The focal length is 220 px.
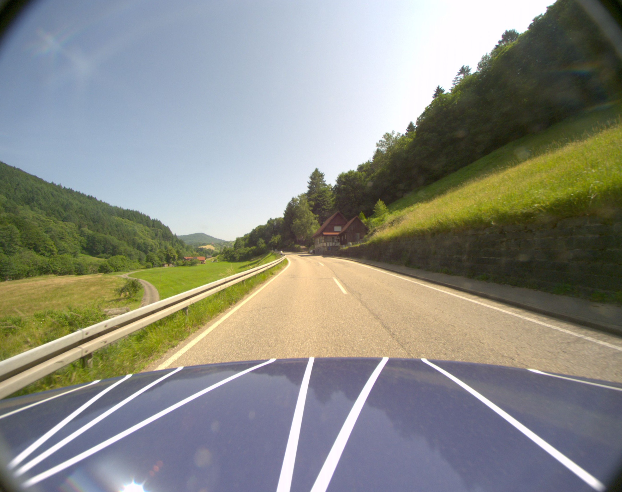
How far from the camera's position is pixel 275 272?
15.1m

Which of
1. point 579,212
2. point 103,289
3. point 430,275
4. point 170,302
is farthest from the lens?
point 103,289

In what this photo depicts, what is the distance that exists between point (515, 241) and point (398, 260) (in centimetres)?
902

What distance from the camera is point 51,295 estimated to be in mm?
51257

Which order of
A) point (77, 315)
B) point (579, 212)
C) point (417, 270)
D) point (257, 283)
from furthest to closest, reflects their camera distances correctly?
point (77, 315), point (417, 270), point (257, 283), point (579, 212)

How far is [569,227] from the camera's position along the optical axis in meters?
5.63

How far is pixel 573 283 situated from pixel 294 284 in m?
8.82

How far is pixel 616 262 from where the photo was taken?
4.67 m

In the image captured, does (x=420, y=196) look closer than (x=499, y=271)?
No

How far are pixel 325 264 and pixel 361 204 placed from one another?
49.2 meters

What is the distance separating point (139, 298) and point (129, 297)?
35.7 feet

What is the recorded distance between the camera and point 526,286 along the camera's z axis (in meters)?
6.39

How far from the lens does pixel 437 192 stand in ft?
117

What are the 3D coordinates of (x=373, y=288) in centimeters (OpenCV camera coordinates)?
(240, 156, 851)

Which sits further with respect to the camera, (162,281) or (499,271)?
(162,281)

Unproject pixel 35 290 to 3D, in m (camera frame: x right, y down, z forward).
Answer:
(-77.89, 11.66, 61.42)

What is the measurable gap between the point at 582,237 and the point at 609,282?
117 cm

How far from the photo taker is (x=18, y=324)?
18684mm

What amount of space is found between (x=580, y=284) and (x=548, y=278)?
672 mm

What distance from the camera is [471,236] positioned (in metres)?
9.10

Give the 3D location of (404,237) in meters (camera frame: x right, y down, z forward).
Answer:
(6.57, -0.78, 15.59)

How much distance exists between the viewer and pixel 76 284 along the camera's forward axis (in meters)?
69.7

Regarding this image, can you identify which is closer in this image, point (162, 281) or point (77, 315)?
point (77, 315)
